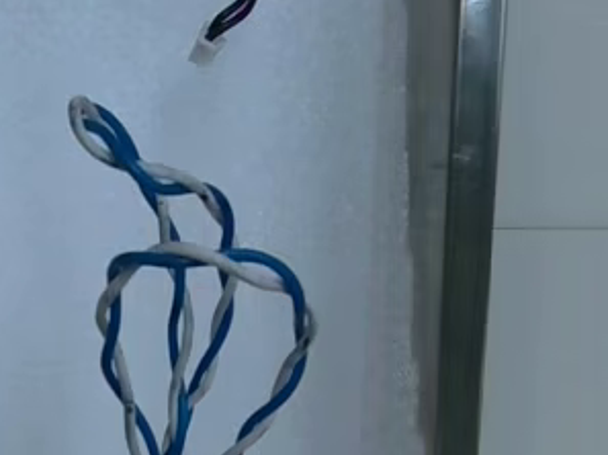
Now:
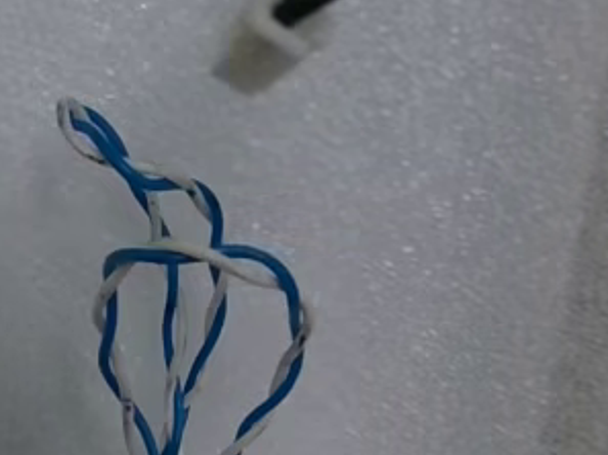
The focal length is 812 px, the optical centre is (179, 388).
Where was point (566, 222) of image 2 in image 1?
[371, 147]
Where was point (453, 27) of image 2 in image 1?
[307, 57]
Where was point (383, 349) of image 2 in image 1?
[286, 208]
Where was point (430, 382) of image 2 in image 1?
[311, 226]
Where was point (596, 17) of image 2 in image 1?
[374, 52]
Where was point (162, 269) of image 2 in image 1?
moved
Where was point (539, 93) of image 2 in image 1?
[351, 86]
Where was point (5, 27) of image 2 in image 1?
[114, 57]
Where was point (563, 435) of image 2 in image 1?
[384, 259]
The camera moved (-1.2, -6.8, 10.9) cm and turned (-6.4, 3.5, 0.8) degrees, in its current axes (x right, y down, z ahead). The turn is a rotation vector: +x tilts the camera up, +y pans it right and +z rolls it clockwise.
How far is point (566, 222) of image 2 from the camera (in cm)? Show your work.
Match in image 1: (371, 147)
Lens distortion: small
Corrected for the turn = (371, 147) rotated by (6.4, -3.5, -0.8) degrees = (322, 46)
Shift in x = 322 − 566 = -244 px
Pixels from centre = 322 − 179 = 143 px
Depth = (focal length × move right − pixels from centre × move ahead) / shift = (812 × (-1.2) − 143 × 10.9) / (-244) = (-974.4 − 1558.7) / (-244) = -2533.1 / (-244) = 10.4 cm
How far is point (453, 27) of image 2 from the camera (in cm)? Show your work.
Match in image 1: (307, 57)
Lens distortion: small
Corrected for the turn = (307, 57) rotated by (6.4, -3.5, -0.8) degrees = (257, -53)
Shift in x = 257 − 453 = -196 px
Pixels from centre = 257 − 179 = 78 px
Depth = (focal length × move right − pixels from centre × move ahead) / shift = (812 × (-1.2) − 78 × 10.9) / (-196) = (-974.4 − 850.2) / (-196) = -1824.6 / (-196) = 9.3 cm
